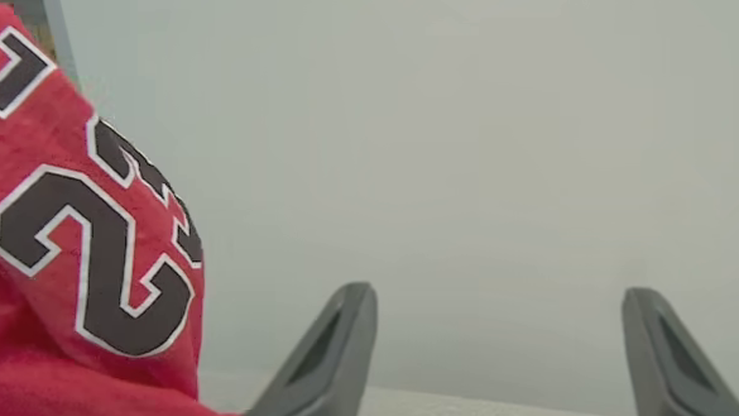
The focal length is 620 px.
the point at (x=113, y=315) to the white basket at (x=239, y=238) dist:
no white basket in view
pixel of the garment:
(x=38, y=273)
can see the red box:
no
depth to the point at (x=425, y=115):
0.608 m
